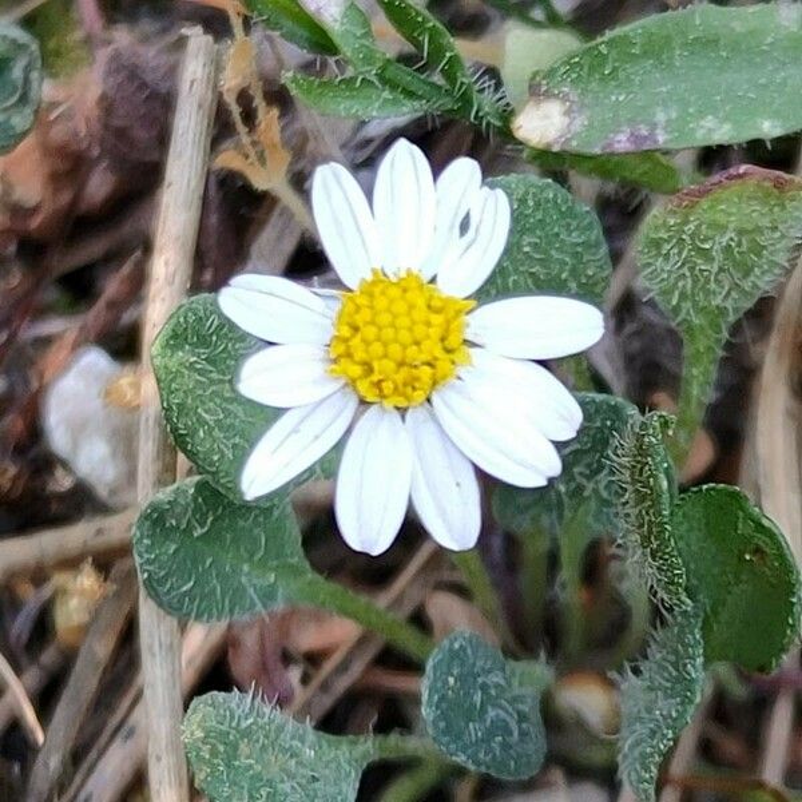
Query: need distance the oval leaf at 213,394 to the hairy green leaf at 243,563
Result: It comes to 0.9 centimetres.
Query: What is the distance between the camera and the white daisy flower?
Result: Roughly 8.0 centimetres from the viewpoint.
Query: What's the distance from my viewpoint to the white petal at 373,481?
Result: It's roughly 7.9 centimetres from the lens.
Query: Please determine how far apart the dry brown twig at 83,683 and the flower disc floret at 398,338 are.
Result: Close to 2.6 centimetres.
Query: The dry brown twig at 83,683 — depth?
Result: That's 9.7 centimetres.
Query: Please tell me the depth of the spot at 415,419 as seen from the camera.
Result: The depth is 8.0 centimetres.
